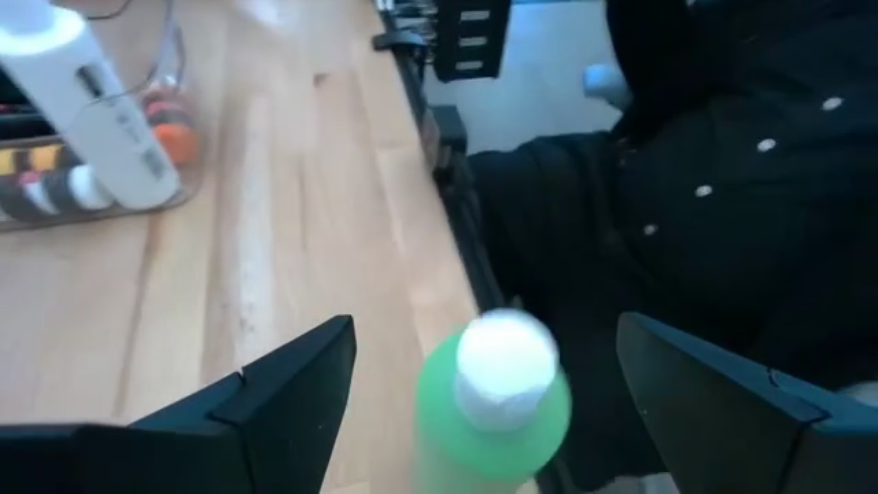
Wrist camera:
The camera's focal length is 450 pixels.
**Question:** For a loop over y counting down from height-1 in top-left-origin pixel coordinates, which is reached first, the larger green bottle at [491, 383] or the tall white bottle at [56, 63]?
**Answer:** the larger green bottle

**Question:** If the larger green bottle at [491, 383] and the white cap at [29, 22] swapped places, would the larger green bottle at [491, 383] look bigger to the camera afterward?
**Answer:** no

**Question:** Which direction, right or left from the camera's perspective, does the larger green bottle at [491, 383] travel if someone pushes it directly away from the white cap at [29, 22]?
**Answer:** right

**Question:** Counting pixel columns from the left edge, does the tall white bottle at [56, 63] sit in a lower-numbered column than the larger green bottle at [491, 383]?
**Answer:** yes

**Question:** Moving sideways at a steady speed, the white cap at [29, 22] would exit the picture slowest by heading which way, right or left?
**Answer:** right

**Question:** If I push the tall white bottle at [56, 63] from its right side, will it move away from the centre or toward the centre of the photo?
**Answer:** away from the centre

